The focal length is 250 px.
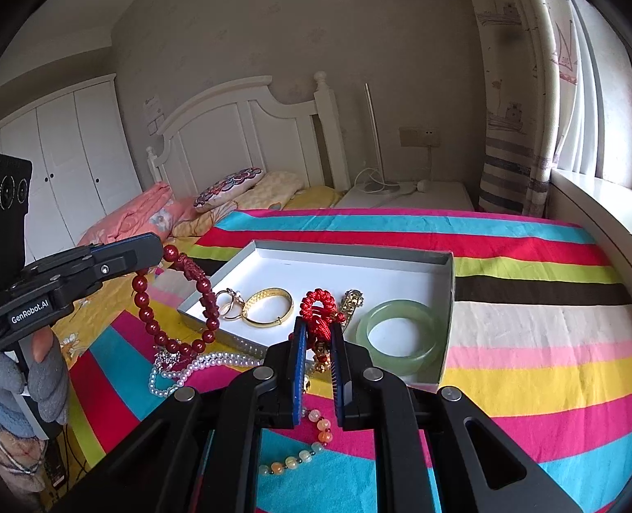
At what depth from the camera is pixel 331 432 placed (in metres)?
0.15

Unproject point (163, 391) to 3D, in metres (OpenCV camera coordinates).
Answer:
(-0.162, 0.141, 0.202)

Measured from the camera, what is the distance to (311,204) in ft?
3.36

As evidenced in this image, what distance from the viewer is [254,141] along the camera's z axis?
3.981ft

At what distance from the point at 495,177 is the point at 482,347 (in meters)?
0.69

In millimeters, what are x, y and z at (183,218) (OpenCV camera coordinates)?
(-694, -205, 1179)

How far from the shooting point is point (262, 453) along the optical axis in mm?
146

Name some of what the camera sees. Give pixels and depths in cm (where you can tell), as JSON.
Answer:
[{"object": "pastel bead string", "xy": [302, 451]}, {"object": "gold ornament", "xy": [352, 301], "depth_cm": 26.3}, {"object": "white pearl necklace", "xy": [192, 368]}, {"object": "red knotted cord bracelet", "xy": [320, 314]}, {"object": "striped cloth", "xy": [519, 361], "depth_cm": 15.3}, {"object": "white box", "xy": [356, 276], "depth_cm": 30.9}]

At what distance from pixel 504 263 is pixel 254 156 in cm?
128.3

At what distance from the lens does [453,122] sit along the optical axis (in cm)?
83.5

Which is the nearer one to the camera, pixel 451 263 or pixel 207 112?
pixel 451 263

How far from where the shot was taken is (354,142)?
1.06 meters

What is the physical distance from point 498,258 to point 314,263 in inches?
10.21

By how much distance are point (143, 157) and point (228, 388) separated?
2382 millimetres

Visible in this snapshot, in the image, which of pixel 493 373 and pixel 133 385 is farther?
pixel 133 385

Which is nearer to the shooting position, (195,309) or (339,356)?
(339,356)

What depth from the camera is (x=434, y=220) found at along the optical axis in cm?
40.1

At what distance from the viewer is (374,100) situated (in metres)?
0.92
